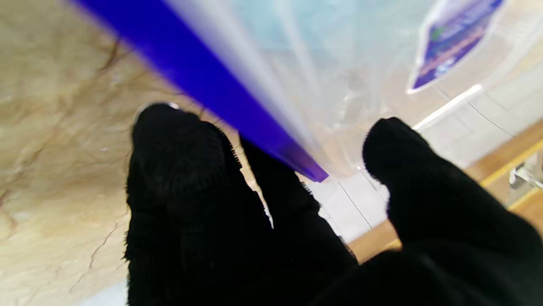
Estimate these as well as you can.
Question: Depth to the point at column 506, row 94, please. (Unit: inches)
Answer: ~20.0 inches

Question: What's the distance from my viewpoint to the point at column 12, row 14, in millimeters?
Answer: ~75 millimeters

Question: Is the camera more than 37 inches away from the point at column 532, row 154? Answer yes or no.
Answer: No

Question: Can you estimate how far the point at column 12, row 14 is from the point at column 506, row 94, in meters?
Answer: ~0.756 meters

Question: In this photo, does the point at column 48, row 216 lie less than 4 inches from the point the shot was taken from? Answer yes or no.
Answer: No

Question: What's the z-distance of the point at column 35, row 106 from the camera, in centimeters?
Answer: ~10.2 centimeters

